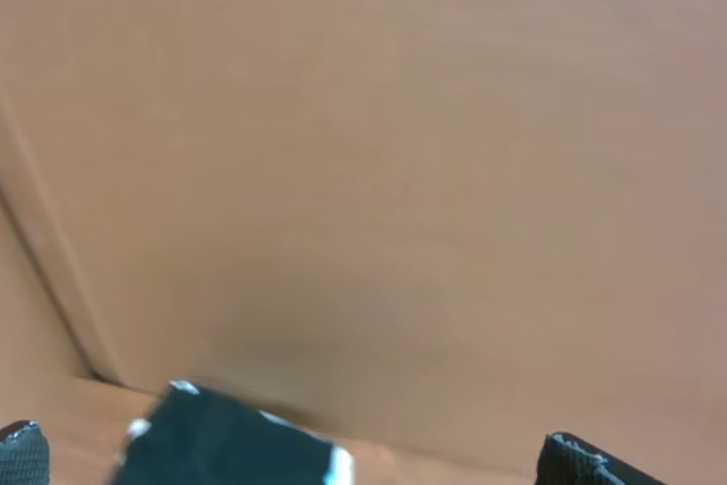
<question>How much up-down offset separates the black fabric near (222,473) from the TCP's approach line in the tool frame?</question>
<answer>In the end effector frame, the vertical misalignment between the approach axis and the black fabric near (222,473) is 31.1 cm down.</answer>
<question>My fingers vs the black fabric near (222,473): how far apart, left to right?</question>
<answer>The lateral move that lines the hand up with the black fabric near (222,473) is 6.9 cm to the left.</answer>
<question>The black fabric near (222,473) — depth?</question>
<answer>The distance between the camera and the black fabric near (222,473) comes out to 47.9 cm.</answer>
